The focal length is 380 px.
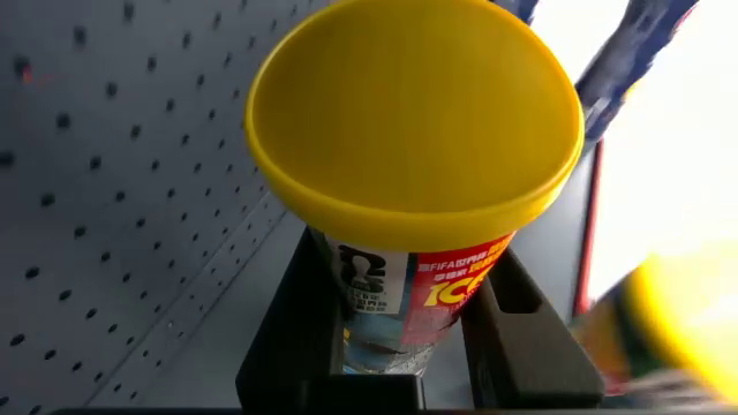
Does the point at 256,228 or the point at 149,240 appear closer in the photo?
the point at 149,240

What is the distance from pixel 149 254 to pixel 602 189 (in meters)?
0.45

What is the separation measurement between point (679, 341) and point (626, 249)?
1.045 ft

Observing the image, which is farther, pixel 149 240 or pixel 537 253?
pixel 537 253

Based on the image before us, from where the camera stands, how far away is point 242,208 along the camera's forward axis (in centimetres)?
31.5

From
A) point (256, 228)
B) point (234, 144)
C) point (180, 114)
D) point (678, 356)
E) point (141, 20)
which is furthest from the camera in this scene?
point (256, 228)

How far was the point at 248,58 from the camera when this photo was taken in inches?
9.54

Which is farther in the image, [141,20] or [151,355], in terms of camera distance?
[151,355]

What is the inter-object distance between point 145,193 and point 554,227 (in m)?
0.36

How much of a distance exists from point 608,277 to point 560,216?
7.3 centimetres

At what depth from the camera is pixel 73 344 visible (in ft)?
0.71

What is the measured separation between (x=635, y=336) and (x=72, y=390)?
29.9 centimetres

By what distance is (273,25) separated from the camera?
0.826ft

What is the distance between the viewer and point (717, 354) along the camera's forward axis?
0.11 metres

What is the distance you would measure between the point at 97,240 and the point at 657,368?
0.26m

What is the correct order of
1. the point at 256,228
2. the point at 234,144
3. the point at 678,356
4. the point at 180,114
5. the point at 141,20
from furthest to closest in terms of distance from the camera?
the point at 256,228, the point at 234,144, the point at 180,114, the point at 141,20, the point at 678,356

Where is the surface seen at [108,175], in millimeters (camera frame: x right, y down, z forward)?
(-131, -21, 187)

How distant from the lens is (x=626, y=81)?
0.40 metres

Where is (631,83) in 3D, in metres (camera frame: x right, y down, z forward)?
(0.285, -0.145, 0.401)

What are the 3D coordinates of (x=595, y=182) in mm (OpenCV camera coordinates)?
(258, -39, 423)

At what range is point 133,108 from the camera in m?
0.18

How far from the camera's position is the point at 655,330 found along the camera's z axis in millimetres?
122

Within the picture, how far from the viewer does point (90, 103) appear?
0.535ft
